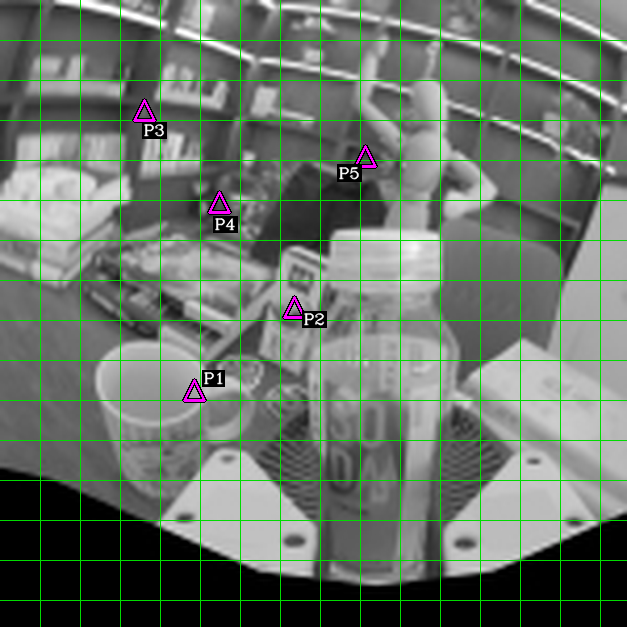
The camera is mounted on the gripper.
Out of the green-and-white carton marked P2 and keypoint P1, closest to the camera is keypoint P1.
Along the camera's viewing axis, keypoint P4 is 258.9 cm out.
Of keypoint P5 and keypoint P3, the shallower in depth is keypoint P3.
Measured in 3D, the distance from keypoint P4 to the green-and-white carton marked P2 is 245.4 cm.
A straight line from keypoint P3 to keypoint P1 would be 179.9 cm long.
